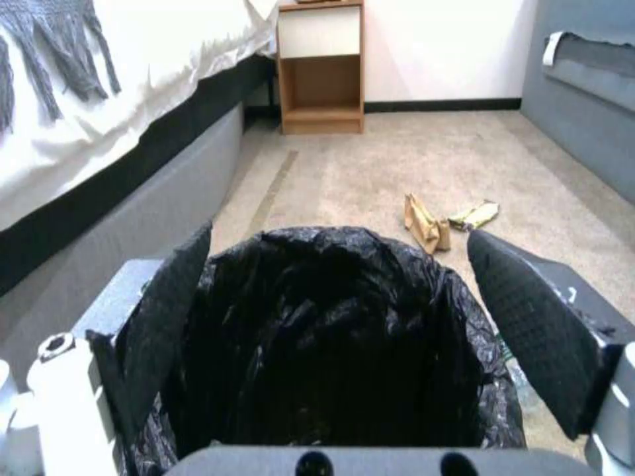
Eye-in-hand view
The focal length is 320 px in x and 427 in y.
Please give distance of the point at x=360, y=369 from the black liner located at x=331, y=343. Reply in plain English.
Close to 1.6 inches.
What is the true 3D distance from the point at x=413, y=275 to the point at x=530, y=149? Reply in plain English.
Just about 51.1 inches.
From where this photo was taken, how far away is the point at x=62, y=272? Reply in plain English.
Somewhere near 21.2 inches.
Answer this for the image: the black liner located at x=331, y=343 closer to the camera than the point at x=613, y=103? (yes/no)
Yes.
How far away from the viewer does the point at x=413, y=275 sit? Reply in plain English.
I'd estimate 12.2 inches.
